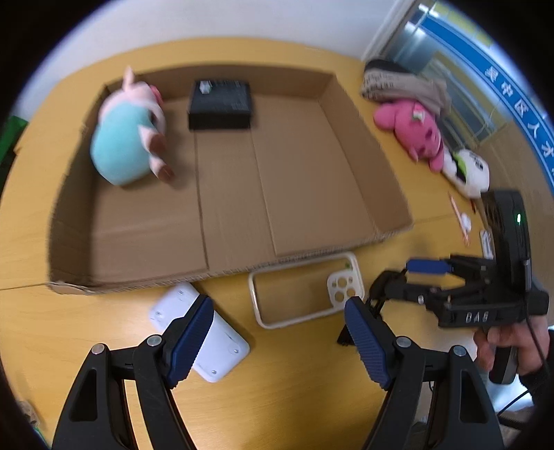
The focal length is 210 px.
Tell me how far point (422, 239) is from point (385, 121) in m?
0.297

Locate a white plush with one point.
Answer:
(467,169)

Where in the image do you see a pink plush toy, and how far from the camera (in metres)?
(412, 131), 0.367 metres

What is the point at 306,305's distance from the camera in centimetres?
25.1

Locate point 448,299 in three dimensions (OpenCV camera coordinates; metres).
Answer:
(0.134, 0.047, 0.123)

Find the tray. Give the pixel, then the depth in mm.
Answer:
(364, 155), 306 mm

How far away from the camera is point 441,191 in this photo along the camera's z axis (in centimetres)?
42.3

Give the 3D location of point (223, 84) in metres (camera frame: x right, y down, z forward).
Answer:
(-0.092, -0.263, 0.281)

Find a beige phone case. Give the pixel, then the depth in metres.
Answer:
(305, 291), 0.256 metres

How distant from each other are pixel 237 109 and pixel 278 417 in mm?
423

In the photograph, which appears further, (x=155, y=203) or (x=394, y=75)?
(x=394, y=75)

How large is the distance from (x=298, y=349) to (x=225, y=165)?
0.854 feet

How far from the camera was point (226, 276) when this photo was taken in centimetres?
23.9

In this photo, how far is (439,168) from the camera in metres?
0.427

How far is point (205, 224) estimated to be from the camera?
0.247 meters

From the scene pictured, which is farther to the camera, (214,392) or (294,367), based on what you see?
(294,367)

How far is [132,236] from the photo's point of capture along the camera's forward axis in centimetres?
21.6

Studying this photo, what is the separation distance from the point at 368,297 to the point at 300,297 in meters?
0.100

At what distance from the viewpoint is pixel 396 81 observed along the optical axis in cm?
39.4

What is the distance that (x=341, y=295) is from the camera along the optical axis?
0.869ft

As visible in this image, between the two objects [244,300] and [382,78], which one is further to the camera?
[382,78]
